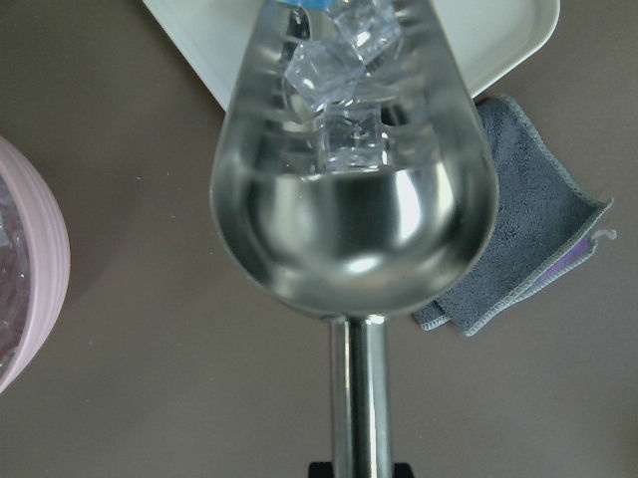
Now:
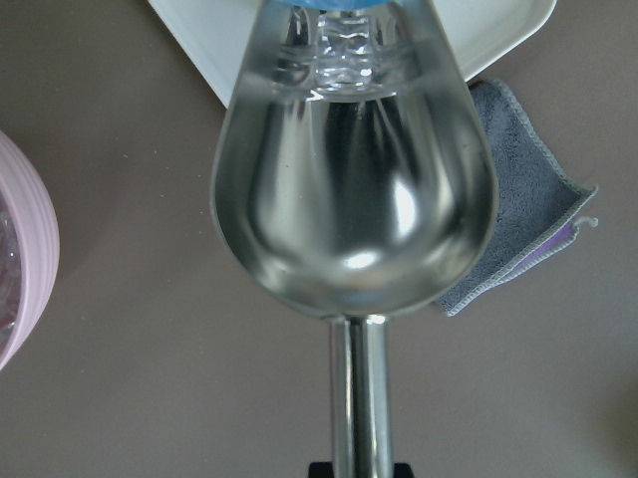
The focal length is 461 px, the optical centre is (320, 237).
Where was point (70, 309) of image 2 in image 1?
[78, 334]
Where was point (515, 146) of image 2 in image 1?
[526, 160]
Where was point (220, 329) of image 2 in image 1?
[231, 353]
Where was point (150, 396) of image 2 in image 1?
[157, 427]
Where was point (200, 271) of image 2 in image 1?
[211, 293]
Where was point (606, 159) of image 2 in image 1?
[620, 172]
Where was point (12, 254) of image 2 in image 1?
[22, 275]
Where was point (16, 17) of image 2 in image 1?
[36, 47]
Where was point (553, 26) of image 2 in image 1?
[557, 43]
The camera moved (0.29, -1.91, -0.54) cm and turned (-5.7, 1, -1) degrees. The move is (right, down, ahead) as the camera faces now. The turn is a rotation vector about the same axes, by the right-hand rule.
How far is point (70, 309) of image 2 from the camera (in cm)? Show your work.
In image 1: (78, 334)
Lens distortion: small
With the camera's turn undone = (78, 334) rotated by (5.7, -1, 1) degrees = (70, 283)
Shift in y = 283 - 309 = -26 px
Pixels from centre = 283 - 237 = 46 px
Depth = (focal length * move down - pixels from centre * move ahead) / shift = (461 * (-1.91) - 46 * (-0.54)) / (-26) = (-880.51 - (-24.84)) / (-26) = -855.67 / (-26) = 32.9 cm
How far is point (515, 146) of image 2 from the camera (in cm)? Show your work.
In image 1: (526, 160)
Lens distortion: small
With the camera's turn undone = (526, 160) rotated by (5.7, -1, 1) degrees = (522, 116)
Shift in y = 116 - 146 = -30 px
Pixels from centre = 116 - 237 = -121 px
Depth = (focal length * move down - pixels from centre * move ahead) / shift = (461 * (-1.91) - (-121) * (-0.54)) / (-30) = (-880.51 - 65.34) / (-30) = -945.85 / (-30) = 31.5 cm
